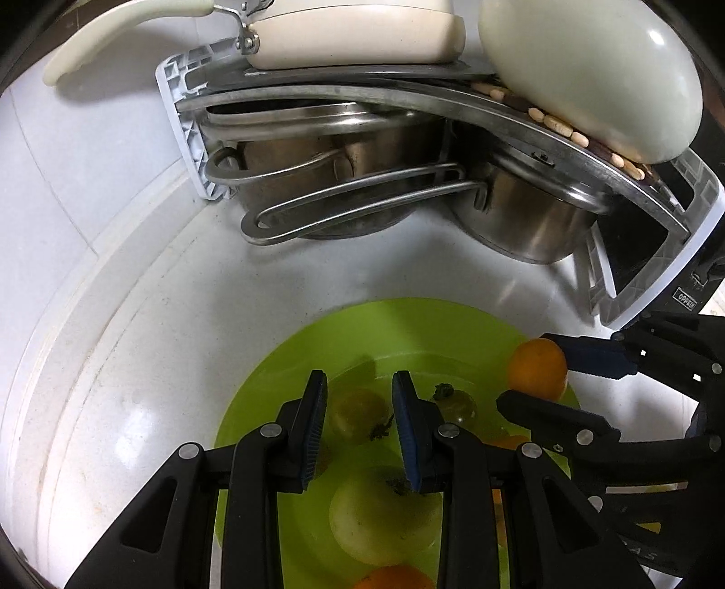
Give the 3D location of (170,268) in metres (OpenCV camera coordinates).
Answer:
(-0.174, -0.035, 0.212)

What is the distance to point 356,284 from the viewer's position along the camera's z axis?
199mm

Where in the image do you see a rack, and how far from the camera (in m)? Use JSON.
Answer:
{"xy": [190, 136], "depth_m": 0.176}

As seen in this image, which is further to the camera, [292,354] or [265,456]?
[292,354]

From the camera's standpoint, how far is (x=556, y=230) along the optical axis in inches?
6.80

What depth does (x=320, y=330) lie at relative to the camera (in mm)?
157

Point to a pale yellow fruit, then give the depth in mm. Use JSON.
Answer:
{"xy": [381, 517], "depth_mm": 82}

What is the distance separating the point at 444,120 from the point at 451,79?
0.221ft

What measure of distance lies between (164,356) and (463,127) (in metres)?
0.287

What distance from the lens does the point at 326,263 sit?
210 mm

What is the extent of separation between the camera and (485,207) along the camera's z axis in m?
0.190

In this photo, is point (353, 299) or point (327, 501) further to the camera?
point (353, 299)

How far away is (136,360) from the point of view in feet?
0.539

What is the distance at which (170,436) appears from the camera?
138 millimetres

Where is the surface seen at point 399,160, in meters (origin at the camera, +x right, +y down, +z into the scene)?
(0.027, -0.097, 0.165)

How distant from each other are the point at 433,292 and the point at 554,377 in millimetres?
109

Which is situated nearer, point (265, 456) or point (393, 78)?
point (265, 456)

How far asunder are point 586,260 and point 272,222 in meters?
0.291

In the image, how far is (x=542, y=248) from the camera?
19.2 centimetres
